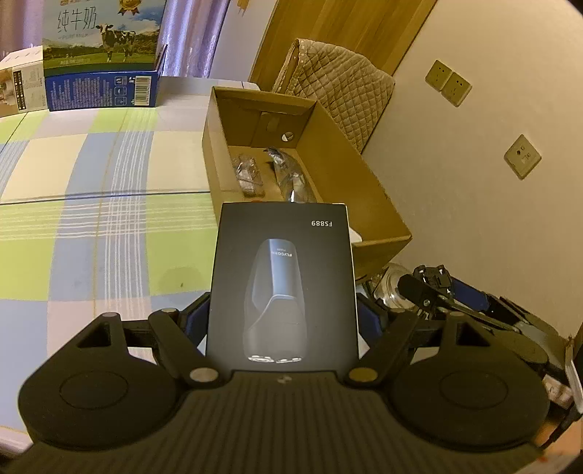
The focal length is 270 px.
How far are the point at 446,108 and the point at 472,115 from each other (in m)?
0.10

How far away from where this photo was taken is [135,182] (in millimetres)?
399

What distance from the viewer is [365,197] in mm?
412

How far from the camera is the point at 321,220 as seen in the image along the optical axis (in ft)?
0.52

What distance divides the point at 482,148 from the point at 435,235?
1.039ft

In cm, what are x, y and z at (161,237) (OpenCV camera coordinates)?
(-17.4, 0.9, 36.1)

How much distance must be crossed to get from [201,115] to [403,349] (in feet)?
2.04

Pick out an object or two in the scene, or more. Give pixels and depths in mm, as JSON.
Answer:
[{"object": "milk carton", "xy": [98, 55], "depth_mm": 374}, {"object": "checked bench", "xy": [91, 219], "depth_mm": 333}, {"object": "open cardboard box", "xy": [379, 215], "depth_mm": 386}, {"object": "black shaver box", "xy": [282, 281], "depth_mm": 138}]

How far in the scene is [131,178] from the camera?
40.1 centimetres

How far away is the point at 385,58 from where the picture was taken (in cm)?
77.4

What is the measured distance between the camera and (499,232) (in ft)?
1.87

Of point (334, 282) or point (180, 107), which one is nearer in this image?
point (334, 282)

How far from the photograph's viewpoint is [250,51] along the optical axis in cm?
73.9

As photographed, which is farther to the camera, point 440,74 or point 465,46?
point 440,74

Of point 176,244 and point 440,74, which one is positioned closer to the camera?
point 176,244

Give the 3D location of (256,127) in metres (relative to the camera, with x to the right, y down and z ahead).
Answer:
(-0.053, -0.203, 0.508)

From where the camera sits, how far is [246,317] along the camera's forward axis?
0.425ft

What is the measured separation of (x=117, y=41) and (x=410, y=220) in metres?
0.98
